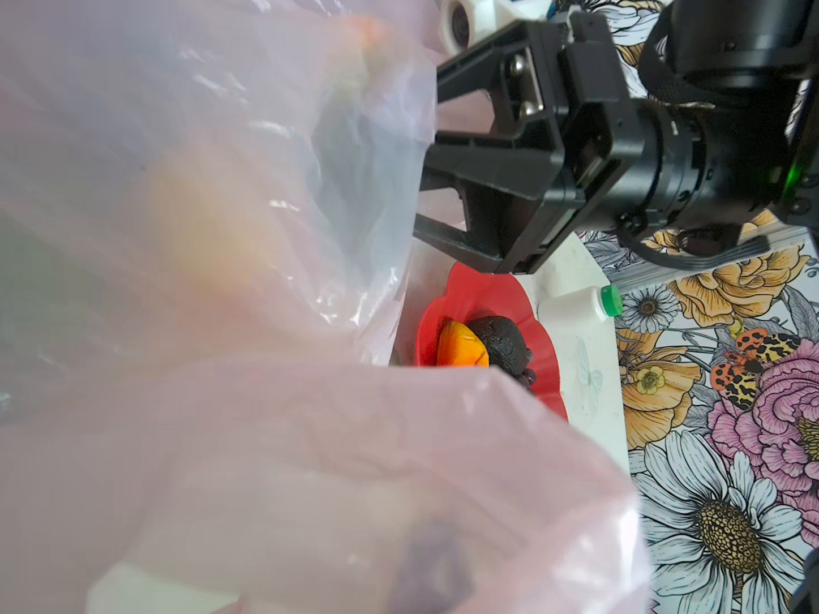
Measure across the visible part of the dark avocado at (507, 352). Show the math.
Actual span ≈ 7.1 cm
Edges: (487, 317), (521, 374)
Apparent span = √((521 - 487)² + (374 - 317)²) = 66 px
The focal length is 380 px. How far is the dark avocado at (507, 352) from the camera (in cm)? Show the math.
Distance from the camera = focal length · actual span / apparent span = 380 · 7.1 / 66 = 40.9 cm
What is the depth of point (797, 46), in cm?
16.0
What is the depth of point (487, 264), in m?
0.190
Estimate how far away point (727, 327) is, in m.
0.781
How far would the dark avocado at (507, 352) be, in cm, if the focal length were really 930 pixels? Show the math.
Distance from the camera = focal length · actual span / apparent span = 930 · 7.1 / 66 = 100.0 cm
